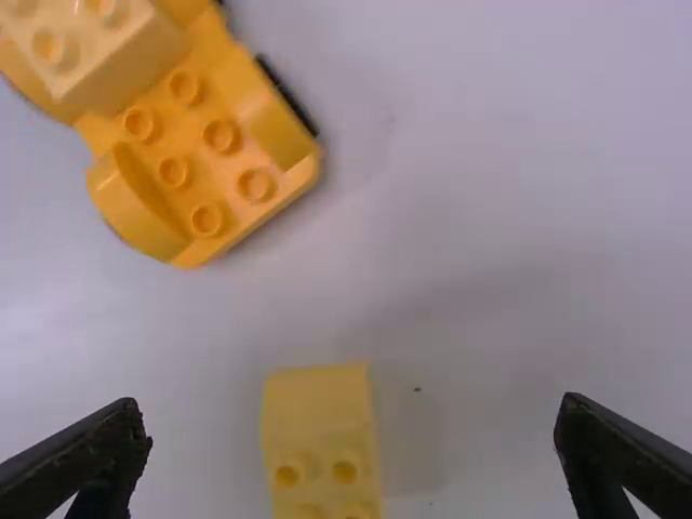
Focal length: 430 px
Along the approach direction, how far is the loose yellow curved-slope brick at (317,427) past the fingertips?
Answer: About 1.4 cm.
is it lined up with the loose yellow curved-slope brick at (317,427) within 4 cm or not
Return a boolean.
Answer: True
